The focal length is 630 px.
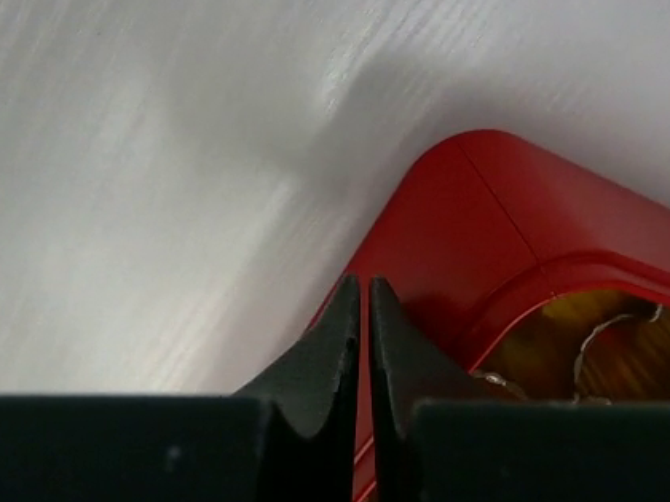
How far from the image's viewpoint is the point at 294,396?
83 mm

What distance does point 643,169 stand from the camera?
7.08 inches

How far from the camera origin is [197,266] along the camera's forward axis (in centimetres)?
17.0

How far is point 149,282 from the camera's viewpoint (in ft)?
0.559

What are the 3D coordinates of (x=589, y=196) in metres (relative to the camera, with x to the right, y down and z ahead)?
(0.064, -0.014, 0.153)

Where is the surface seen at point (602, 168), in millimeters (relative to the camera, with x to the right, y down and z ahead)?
(78, -24, 176)

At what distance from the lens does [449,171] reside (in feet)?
0.498

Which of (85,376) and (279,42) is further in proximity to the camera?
(85,376)

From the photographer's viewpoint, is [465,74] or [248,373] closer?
[465,74]

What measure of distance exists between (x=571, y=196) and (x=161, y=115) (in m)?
0.097

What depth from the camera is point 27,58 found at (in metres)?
0.130

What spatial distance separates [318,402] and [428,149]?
97 millimetres

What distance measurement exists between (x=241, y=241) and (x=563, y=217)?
0.082m

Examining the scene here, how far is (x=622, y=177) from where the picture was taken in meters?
0.180

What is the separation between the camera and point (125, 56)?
0.133 metres

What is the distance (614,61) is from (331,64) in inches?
2.95

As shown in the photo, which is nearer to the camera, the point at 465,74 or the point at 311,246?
the point at 465,74

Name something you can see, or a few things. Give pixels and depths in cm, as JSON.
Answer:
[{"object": "white table", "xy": [104, 24], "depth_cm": 12.8}]
